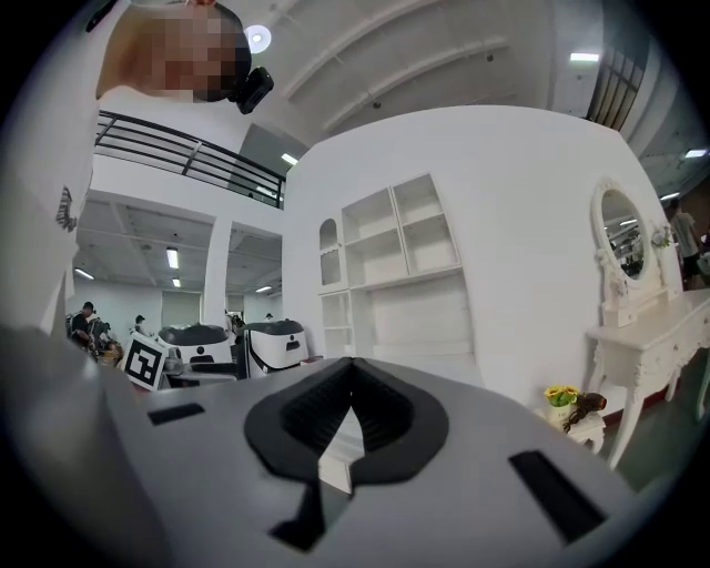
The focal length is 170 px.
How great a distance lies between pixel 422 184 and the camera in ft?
3.293

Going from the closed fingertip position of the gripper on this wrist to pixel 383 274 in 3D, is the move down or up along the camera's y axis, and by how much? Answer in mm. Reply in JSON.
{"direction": "up", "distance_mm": 83}

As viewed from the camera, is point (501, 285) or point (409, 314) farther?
point (409, 314)

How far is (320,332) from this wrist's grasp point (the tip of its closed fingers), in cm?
165.0

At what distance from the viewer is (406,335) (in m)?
1.135

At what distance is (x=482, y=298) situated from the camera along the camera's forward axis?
853 millimetres

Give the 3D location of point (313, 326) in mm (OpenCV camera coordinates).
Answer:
(-441, 517, 1718)

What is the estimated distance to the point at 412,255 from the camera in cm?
102.9

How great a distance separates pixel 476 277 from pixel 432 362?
57.4cm

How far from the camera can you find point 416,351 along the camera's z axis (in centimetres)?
105.3

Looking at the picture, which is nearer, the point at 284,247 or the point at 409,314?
the point at 409,314

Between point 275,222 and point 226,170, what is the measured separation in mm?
1288

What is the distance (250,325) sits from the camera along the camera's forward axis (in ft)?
4.695

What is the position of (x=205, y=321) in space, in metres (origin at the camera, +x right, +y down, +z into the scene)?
(-1.637, 0.471, 1.450)

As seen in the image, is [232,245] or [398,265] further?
[232,245]

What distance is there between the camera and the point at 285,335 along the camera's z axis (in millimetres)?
1423

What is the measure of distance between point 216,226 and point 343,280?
1863 millimetres

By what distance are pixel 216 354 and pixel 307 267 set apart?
1.236 m

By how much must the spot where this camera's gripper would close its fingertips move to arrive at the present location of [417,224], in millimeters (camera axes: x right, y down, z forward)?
(394, -383, 857)

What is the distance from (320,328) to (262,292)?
611.0cm

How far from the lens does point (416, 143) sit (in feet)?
3.938

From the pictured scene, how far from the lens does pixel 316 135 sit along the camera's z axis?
148.88 inches

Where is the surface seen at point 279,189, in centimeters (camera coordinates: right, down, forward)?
(-137.8, -162.8, 268.5)

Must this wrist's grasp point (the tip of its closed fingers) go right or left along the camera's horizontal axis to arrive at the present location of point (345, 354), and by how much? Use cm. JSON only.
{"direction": "left", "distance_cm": 6.9}

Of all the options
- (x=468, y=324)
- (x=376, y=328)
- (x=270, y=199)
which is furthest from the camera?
(x=270, y=199)

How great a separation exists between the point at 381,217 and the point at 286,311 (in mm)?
1647

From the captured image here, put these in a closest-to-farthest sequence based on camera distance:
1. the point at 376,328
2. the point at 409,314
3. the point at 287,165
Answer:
the point at 409,314
the point at 376,328
the point at 287,165
